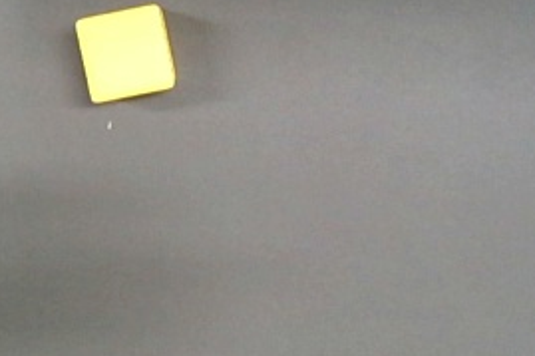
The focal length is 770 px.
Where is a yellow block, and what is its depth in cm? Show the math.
Position in the image: (128, 56)
Edge pixels: (117, 10), (134, 96)
Size in the image = √((134 − 117)² + (96 − 10)²) = 88 px
Actual size ≈ 5.2 cm
Depth = focal length × actual size ÷ size in the image = 770 × 5.2 ÷ 88 = 45.5 cm
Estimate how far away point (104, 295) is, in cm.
52.7
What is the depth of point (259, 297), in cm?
52.8
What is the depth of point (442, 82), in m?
0.51
